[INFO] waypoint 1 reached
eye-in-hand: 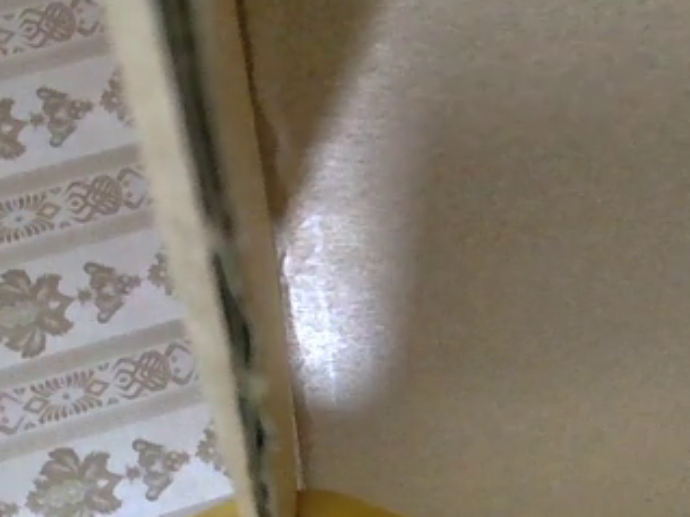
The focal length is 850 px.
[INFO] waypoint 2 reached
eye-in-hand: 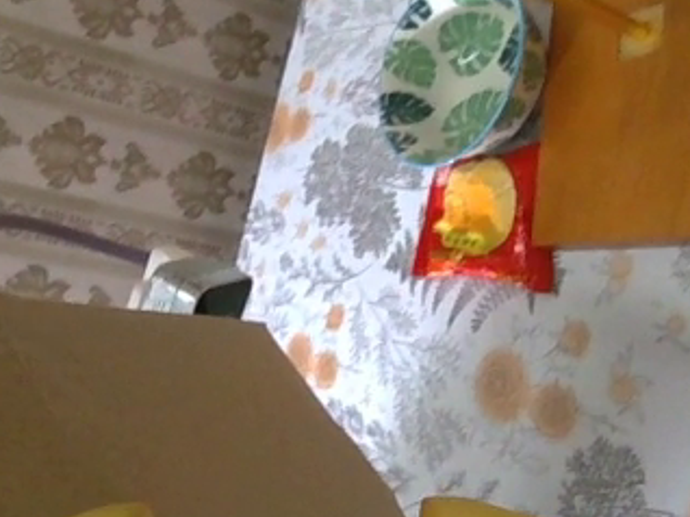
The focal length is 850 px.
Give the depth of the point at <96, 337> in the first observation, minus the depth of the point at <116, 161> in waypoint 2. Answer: -14.2 centimetres
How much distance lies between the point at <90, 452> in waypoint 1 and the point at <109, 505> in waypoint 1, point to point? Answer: 4.2 centimetres
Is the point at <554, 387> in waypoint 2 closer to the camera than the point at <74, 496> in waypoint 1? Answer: yes
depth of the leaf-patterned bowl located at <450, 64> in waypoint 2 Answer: 53.8 centimetres
